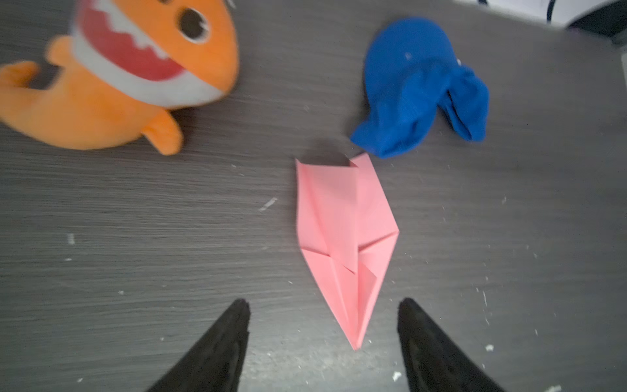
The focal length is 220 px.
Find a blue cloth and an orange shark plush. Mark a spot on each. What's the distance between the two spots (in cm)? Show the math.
Blue cloth: pixel (417, 88), depth ≈ 24.9 cm
Orange shark plush: pixel (118, 74), depth ≈ 17.5 cm
Gap in the image plane ≈ 27.3 cm
Depth gap = 24.9 − 17.5 = 7.4 cm
Total distance = √(gap in the image plane² + depth gap²) = √(27.3² + 7.4²) = 28.3 cm
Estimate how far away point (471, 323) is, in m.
0.28
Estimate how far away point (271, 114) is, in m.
0.27
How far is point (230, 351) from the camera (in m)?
0.08
